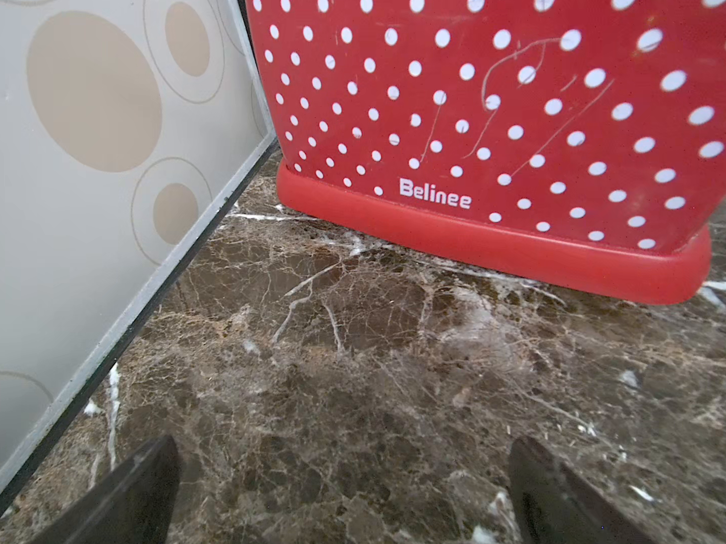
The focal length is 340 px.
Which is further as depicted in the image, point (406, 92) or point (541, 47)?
point (406, 92)

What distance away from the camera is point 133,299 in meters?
0.298

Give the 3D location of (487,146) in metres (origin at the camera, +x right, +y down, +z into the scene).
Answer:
(0.061, -0.058, 0.171)

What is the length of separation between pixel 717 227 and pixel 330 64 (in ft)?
0.871

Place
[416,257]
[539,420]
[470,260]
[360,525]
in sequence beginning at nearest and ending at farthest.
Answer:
1. [360,525]
2. [539,420]
3. [470,260]
4. [416,257]

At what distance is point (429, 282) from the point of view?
0.759 feet

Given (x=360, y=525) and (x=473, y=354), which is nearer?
(x=360, y=525)

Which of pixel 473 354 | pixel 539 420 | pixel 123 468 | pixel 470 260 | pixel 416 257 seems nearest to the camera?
pixel 123 468

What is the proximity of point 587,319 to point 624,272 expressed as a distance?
0.109ft

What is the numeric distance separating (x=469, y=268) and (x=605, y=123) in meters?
0.109

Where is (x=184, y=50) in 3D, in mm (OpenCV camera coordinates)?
(-172, -200, 310)

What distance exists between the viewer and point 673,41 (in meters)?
0.121

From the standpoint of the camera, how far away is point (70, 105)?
0.224 metres

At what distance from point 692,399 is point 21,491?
34.3cm

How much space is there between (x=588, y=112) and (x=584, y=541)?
0.142m

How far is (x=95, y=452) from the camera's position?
180mm

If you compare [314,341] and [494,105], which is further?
[314,341]

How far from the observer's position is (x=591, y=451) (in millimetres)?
165

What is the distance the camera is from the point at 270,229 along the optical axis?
0.919 ft

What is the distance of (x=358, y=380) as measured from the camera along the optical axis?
0.635ft

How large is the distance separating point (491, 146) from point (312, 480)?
176mm

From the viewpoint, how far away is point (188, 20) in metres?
0.311

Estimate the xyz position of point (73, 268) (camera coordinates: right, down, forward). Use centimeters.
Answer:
(-22.1, -0.2, 24.4)
